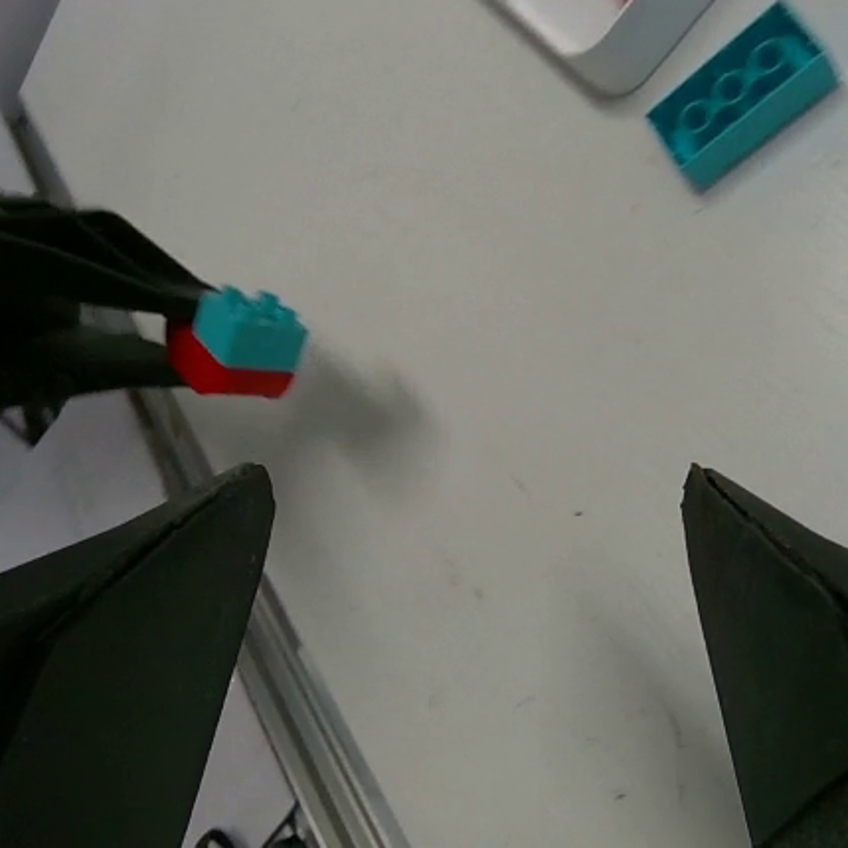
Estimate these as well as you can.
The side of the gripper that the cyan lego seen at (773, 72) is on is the right.
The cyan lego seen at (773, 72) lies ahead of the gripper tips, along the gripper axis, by 7.3 in.
